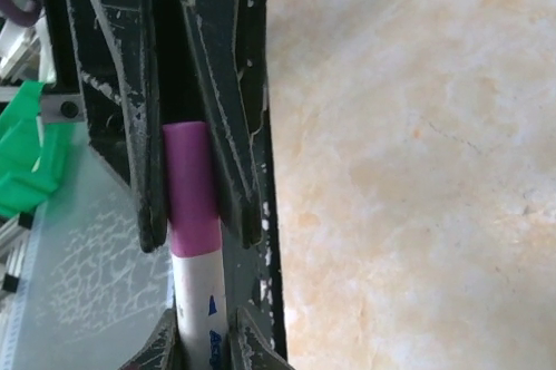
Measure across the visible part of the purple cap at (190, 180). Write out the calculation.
True span ≈ 3.0 cm
Endpoints: (186, 123), (197, 255)
Span in the image = √((197 - 186)² + (255 - 123)²) = 132 px
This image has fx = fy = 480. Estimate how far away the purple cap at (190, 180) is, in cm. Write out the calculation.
Depth = focal length × true span / span in the image = 480 × 3.0 / 132 = 10.9 cm
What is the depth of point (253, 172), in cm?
9.7
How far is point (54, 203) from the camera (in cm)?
78.9
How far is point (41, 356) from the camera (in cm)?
61.8
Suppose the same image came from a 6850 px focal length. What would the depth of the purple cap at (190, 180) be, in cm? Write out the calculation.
Depth = focal length × true span / span in the image = 6850 × 3.0 / 132 = 155.7 cm
